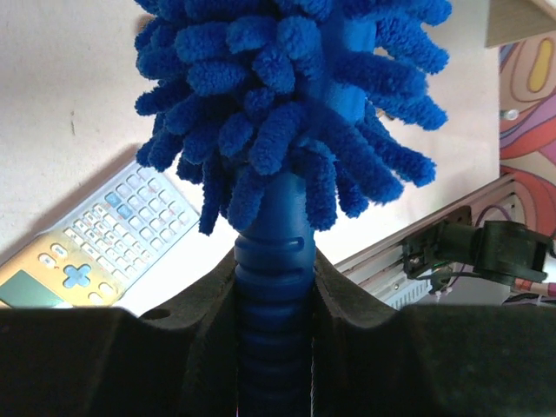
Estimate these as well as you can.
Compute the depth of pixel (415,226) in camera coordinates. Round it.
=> Roughly 0.54 m.
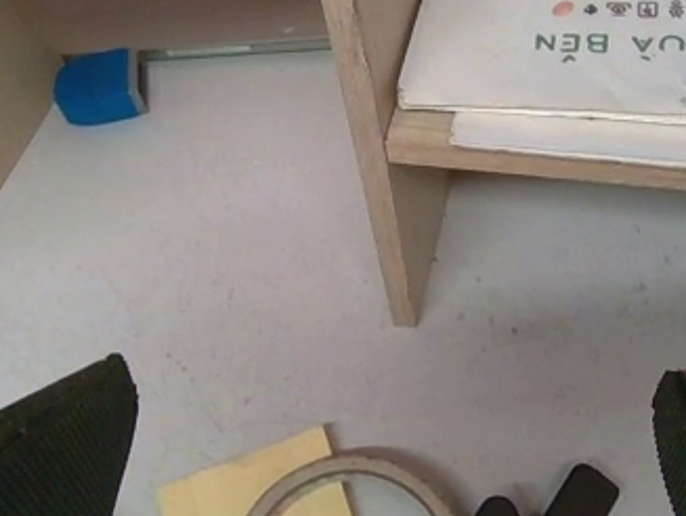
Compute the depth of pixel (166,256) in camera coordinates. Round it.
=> Roughly 0.43 m.
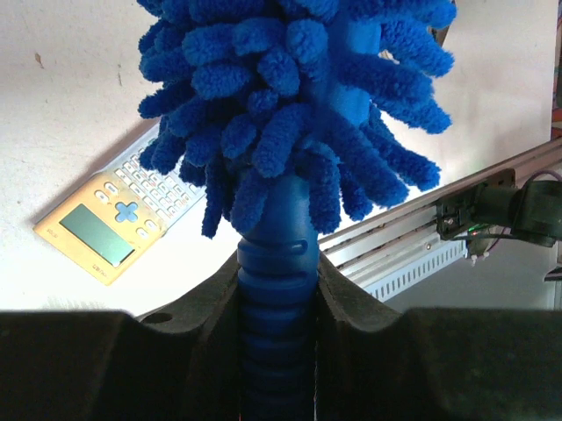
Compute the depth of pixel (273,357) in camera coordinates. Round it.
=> Roughly 0.10 m.
